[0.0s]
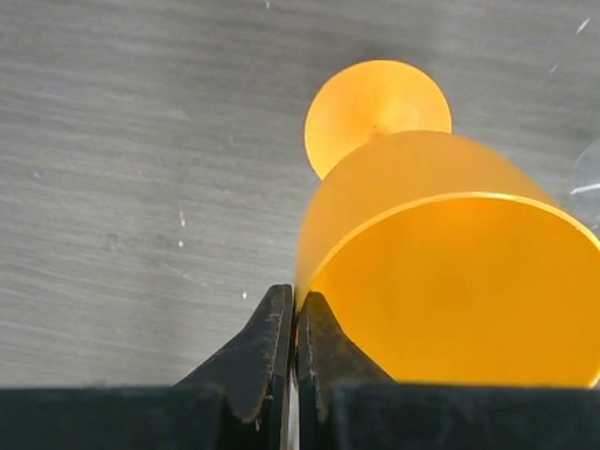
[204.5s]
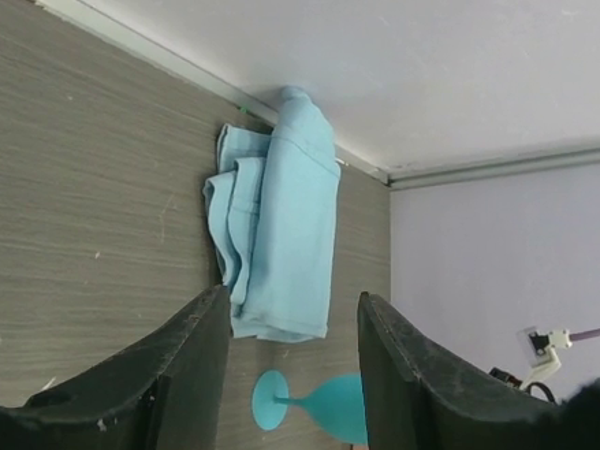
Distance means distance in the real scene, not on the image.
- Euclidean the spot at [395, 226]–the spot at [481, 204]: 170 millimetres.
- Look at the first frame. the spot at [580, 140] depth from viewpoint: 331 millimetres.
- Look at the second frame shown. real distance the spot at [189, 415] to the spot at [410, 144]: 871 millimetres.
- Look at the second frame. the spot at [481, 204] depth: 1004 millimetres.
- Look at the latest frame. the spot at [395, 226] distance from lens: 1072 millimetres.
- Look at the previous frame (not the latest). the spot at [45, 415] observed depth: 33 millimetres.
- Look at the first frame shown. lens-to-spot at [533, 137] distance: 332 millimetres.
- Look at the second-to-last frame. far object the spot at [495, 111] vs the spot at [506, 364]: The spot at [495, 111].
